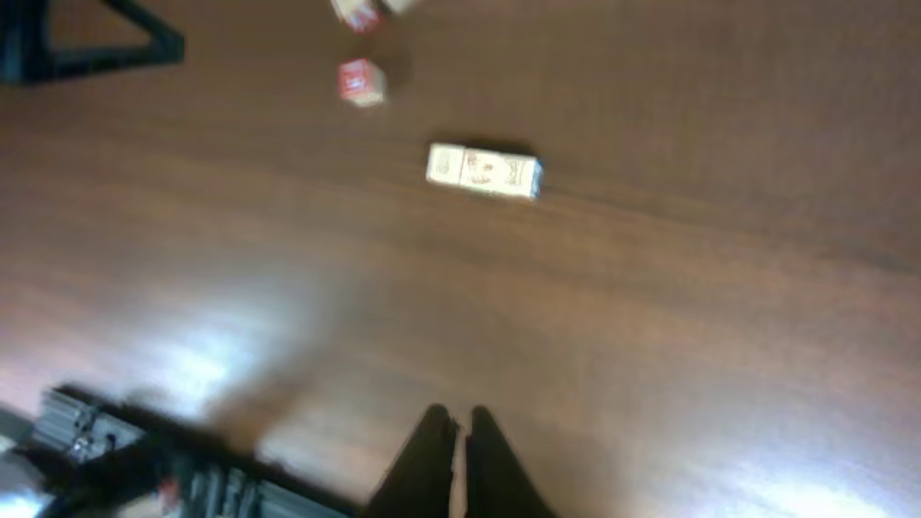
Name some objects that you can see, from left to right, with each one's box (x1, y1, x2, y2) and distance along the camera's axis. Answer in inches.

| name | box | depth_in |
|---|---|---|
| red and white cube | [340, 59, 386, 108] | 16.8 |
| white rectangular block | [427, 144, 543, 199] | 15.5 |

